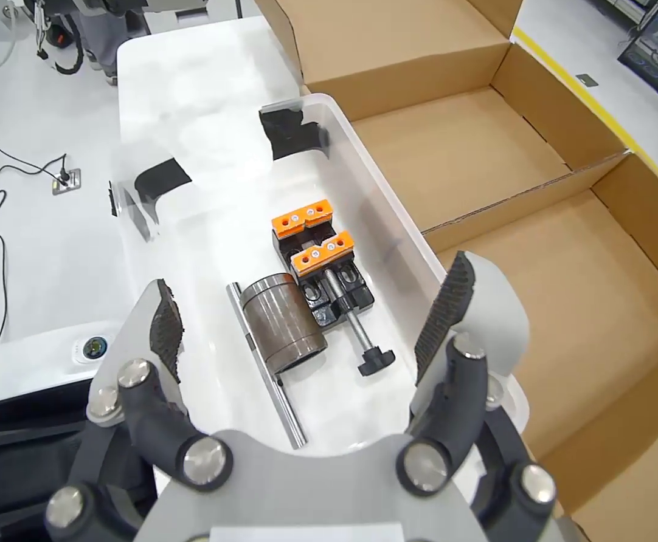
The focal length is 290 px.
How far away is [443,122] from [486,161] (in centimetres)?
8.2

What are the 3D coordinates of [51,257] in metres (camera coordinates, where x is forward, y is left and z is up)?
(1.018, 1.027, 0.049)

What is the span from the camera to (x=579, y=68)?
1759 mm

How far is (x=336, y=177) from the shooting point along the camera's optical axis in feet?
1.05

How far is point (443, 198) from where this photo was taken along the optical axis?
0.35m

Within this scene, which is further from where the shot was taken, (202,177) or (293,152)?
(202,177)

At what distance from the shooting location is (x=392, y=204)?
0.768 feet

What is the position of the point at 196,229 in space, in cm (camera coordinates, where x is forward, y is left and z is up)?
(31.1, 14.6, 4.4)

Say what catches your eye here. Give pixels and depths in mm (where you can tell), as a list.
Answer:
- dark metal cylinder (283, 322): 228 mm
- thin steel rod (265, 367)
- clear plastic bin (358, 168)

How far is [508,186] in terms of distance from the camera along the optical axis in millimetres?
362

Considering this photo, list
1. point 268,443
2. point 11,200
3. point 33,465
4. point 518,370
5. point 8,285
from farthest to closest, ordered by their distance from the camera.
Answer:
point 11,200 > point 8,285 > point 33,465 > point 518,370 > point 268,443

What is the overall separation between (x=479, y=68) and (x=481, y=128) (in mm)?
97

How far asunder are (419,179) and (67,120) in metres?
1.75

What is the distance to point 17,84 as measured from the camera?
4.501 feet

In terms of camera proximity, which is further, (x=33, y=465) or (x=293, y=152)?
(x=33, y=465)

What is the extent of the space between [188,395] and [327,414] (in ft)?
0.39

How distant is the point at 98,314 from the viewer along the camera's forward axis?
95.5 centimetres

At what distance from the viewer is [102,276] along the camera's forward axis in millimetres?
1004
